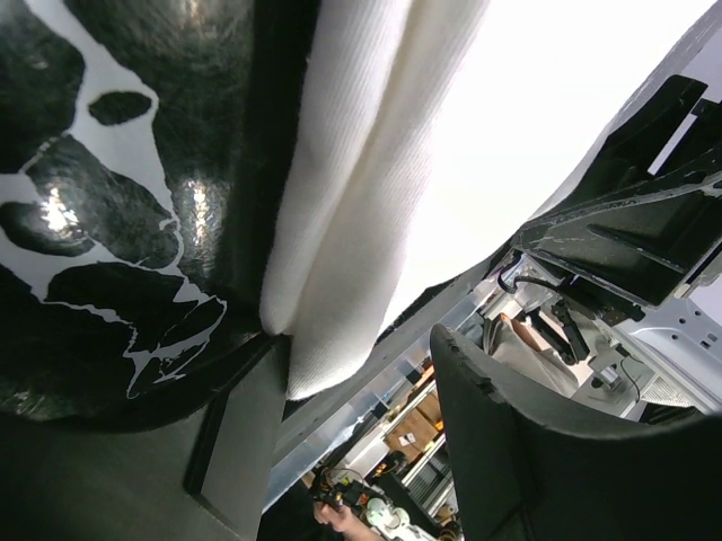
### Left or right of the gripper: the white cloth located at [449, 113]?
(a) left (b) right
b

